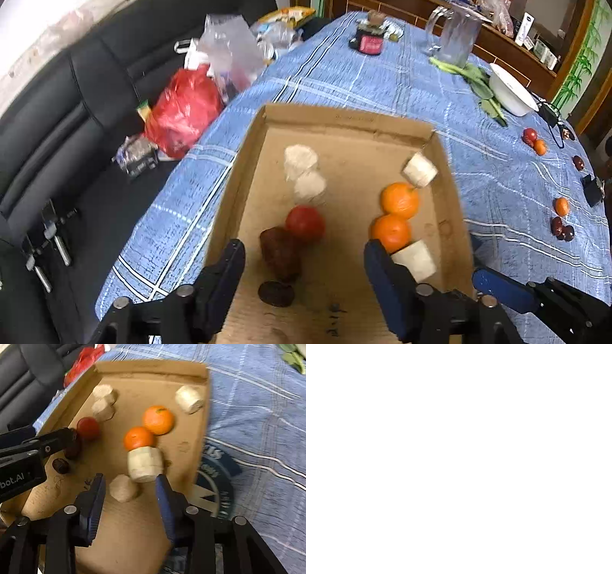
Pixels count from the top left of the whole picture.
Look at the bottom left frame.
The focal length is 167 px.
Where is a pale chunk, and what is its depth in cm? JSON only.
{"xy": [123, 488], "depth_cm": 15.6}
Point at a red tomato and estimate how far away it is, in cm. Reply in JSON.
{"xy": [88, 428], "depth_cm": 20.8}
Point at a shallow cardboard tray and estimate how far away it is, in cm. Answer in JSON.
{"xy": [150, 367], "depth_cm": 24.3}
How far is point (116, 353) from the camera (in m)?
0.334
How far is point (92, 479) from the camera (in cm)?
19.0
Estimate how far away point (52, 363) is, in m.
0.868
